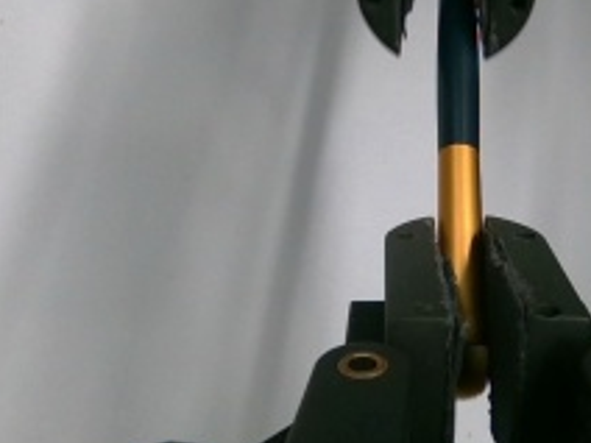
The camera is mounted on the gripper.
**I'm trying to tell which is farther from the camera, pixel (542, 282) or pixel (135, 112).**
pixel (135, 112)

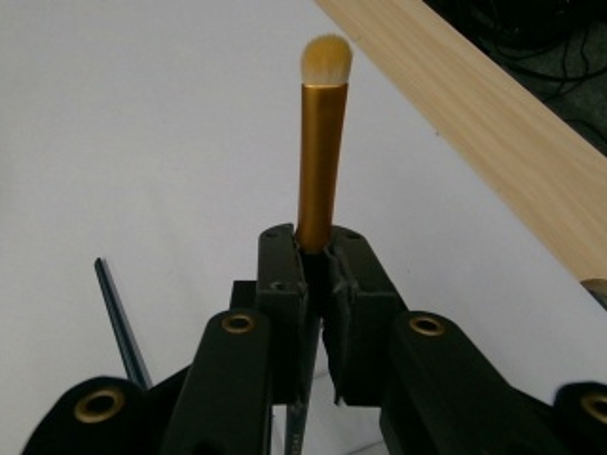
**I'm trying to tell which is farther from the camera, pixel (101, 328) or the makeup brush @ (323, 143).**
pixel (101, 328)

